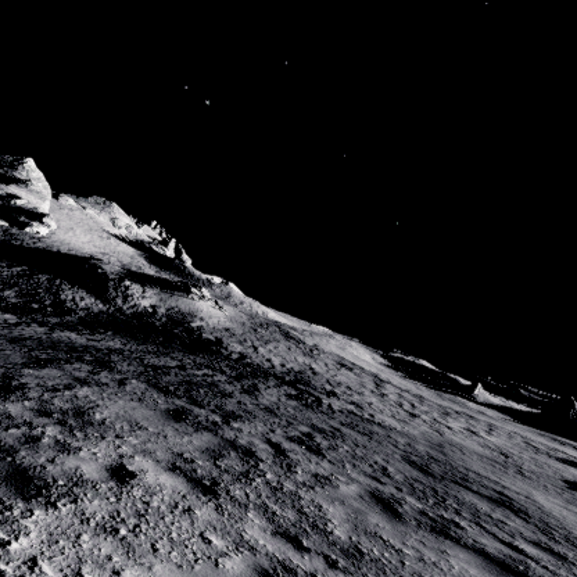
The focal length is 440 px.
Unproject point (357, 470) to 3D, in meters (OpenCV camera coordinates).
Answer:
(1.28, 3.49, 8.58)

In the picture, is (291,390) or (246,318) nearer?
(291,390)

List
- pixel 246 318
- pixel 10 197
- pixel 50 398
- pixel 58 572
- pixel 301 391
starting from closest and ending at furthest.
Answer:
pixel 58 572, pixel 50 398, pixel 301 391, pixel 246 318, pixel 10 197

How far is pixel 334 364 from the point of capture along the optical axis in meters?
38.1

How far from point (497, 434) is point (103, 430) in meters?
24.0

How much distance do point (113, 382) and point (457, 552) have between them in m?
7.70

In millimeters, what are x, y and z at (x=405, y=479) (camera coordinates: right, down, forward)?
(2324, 3844, 9100)

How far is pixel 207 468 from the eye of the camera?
615cm

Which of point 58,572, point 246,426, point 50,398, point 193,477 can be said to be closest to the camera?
point 58,572

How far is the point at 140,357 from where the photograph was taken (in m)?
16.1

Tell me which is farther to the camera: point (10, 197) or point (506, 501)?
point (10, 197)

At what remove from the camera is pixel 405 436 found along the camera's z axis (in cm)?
1481

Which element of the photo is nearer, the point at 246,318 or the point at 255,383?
the point at 255,383

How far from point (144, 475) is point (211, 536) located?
4.66ft

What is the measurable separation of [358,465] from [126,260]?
6434cm

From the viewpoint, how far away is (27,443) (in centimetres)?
500

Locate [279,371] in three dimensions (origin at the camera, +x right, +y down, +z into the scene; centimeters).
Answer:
(-56, 456, 2434)

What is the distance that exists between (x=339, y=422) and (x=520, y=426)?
4113 centimetres

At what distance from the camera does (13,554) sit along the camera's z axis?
9.11 feet

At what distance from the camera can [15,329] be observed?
15.2 meters

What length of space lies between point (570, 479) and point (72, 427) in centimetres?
1831

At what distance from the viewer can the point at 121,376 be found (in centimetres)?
1119

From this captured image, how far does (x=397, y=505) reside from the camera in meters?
7.17
